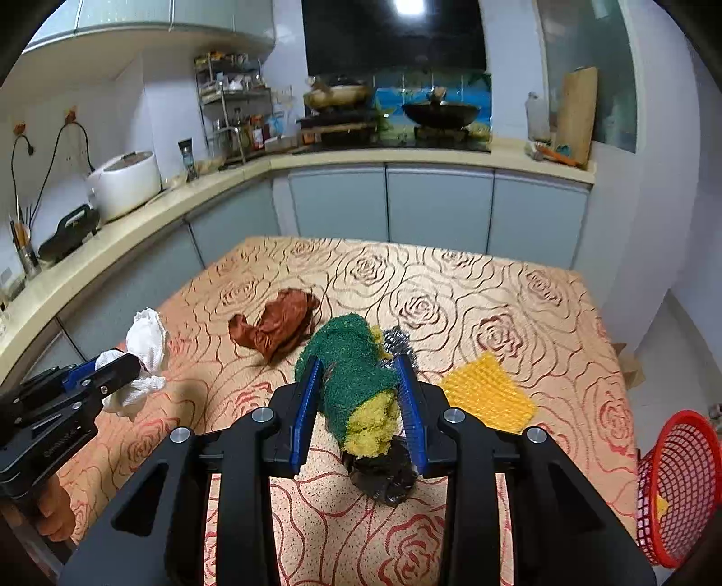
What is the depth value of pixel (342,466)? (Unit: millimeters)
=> Roughly 184 millimetres
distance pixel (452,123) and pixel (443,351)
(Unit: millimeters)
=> Roughly 991 millimetres
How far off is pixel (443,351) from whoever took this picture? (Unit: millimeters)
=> Roughly 269 millimetres
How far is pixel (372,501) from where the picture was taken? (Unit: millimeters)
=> Roughly 159 millimetres
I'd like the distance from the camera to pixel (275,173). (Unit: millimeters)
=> Roughly 952 millimetres
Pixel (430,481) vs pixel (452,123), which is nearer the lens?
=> Pixel (430,481)
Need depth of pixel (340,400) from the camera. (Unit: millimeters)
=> Roughly 96 millimetres
